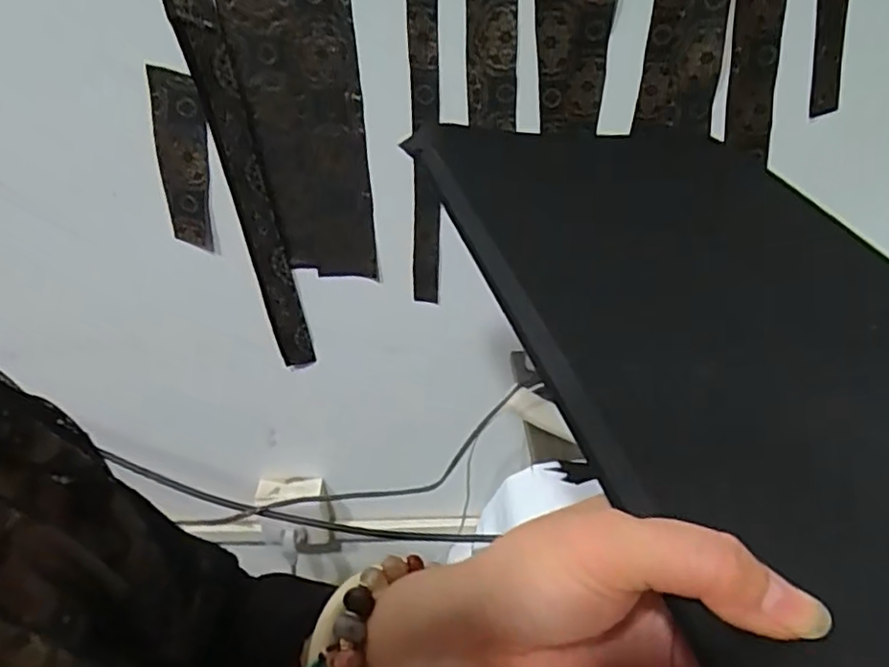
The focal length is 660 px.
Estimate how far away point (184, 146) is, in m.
0.62
